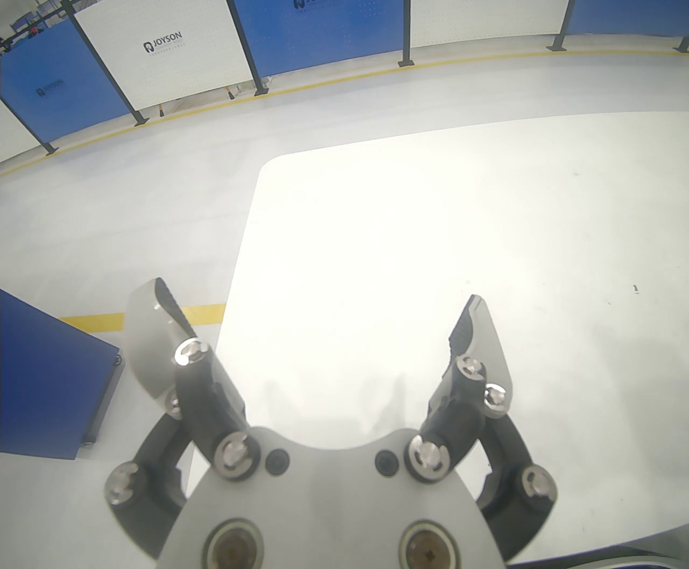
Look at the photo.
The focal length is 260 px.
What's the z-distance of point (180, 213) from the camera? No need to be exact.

1.8 m

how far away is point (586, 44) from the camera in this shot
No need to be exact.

2.0 m

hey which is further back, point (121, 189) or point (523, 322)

point (121, 189)

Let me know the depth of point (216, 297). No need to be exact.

1.3 m

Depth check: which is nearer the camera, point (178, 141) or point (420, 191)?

point (420, 191)

